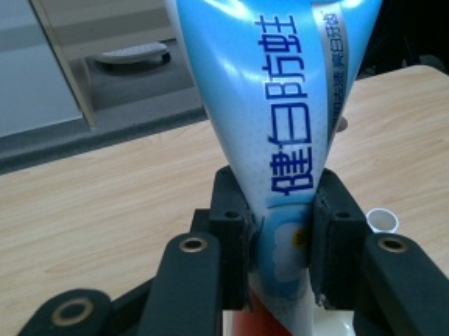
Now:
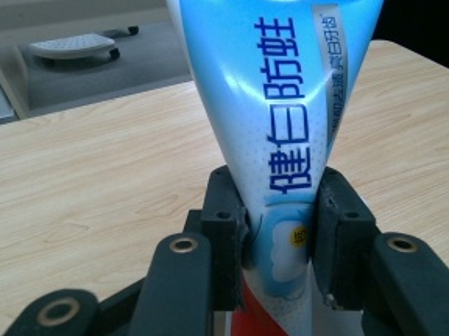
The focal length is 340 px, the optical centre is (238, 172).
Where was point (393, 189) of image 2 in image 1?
[423, 204]
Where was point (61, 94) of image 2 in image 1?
[120, 96]
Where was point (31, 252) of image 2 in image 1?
[158, 243]
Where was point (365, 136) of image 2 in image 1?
[402, 159]
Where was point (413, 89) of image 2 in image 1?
[447, 115]
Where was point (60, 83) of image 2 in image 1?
[118, 86]
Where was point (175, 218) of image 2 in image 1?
hidden
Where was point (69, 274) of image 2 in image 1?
hidden
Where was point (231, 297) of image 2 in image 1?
on the gripper
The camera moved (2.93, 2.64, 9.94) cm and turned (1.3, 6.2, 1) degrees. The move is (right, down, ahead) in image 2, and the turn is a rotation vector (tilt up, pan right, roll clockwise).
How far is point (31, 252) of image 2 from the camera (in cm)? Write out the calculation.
Match in image 1: (158, 243)
Lens distortion: small
Without the rotation = (158, 243) rotated by (-1.3, -6.2, -1) degrees = (119, 255)
Parallax in x = 119 - 31 = 88 px
Pixels from centre = 119 - 238 = -119 px
Depth = (focal length * move right - pixels from centre * move ahead) / parallax = (340 * 2.93 - (-119) * 9.94) / 88 = (996.2 - (-1182.86)) / 88 = 2179.06 / 88 = 24.8 cm
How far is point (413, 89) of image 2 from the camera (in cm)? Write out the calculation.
Match in image 1: (447, 115)
Lens distortion: small
Without the rotation = (447, 115) rotated by (-1.3, -6.2, -1) degrees = (398, 123)
Parallax in y = 123 - 89 = 34 px
Pixels from centre = 123 - 172 = -49 px
Depth = (focal length * move down - pixels from centre * move ahead) / parallax = (340 * 2.64 - (-49) * 9.94) / 34 = (897.6 - (-487.06)) / 34 = 1384.66 / 34 = 40.7 cm
